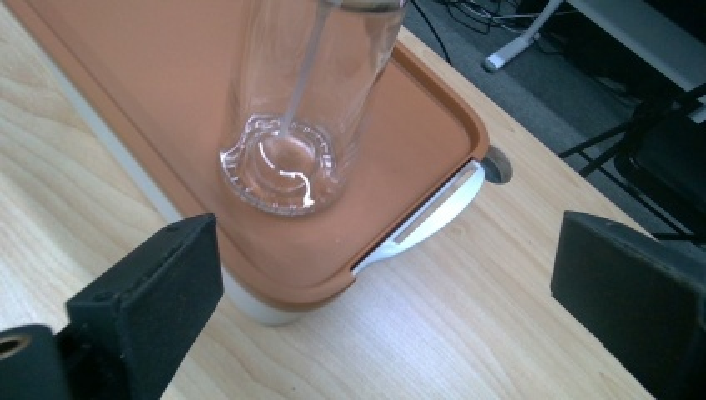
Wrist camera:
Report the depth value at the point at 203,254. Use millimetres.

81

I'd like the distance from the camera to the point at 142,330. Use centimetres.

6.0

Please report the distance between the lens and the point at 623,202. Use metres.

1.297

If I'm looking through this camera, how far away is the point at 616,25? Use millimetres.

1431

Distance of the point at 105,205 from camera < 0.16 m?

no

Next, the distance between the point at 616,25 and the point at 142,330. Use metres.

1.896

